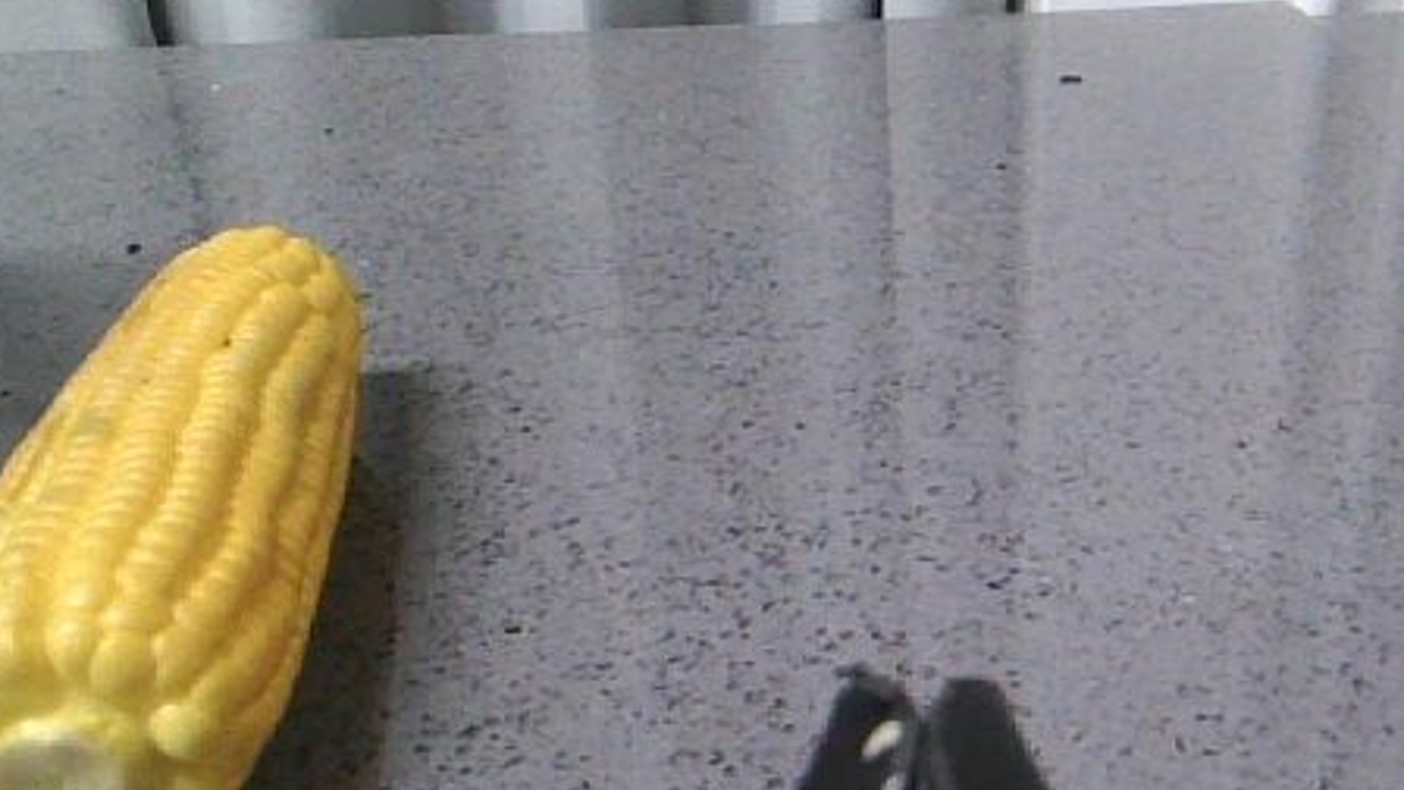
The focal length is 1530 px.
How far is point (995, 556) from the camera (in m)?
0.291
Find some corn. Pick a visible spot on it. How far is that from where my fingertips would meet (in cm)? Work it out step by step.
Where the fingertips would meet: pixel (926, 788), depth ≈ 11.7 cm
Corn: pixel (136, 543), depth ≈ 21.1 cm
Ahead = object depth - fingertip depth = 21.1 - 11.7 = 9.4 cm
Right of the fingertips ≈ -10.8 cm
Down from the fingertips ≈ -0.8 cm
Total distance = √(ahead² + right² + down²) = √(9.4² + (-10.8)² + (-0.8)²) = 14.3 cm
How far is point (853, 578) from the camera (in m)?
0.284
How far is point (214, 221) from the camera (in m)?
0.450
